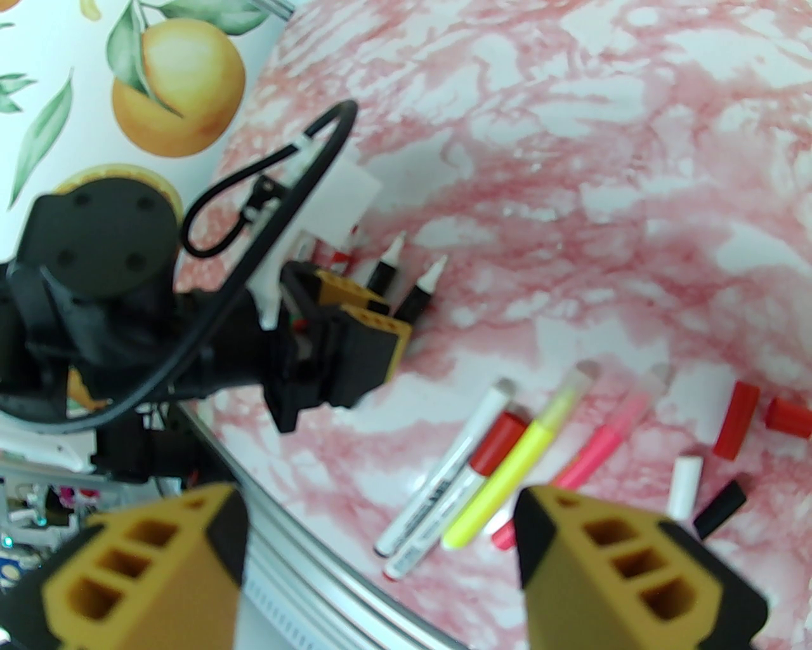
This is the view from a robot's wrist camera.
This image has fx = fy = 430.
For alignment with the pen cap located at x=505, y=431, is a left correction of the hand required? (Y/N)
N
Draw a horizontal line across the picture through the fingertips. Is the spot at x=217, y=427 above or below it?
In the picture, the spot at x=217, y=427 is above the fingertips.
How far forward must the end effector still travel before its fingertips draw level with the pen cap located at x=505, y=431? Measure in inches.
Looks like 4.2 inches.
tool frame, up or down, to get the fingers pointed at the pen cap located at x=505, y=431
The gripper should go down.
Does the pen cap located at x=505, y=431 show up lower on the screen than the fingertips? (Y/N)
N.
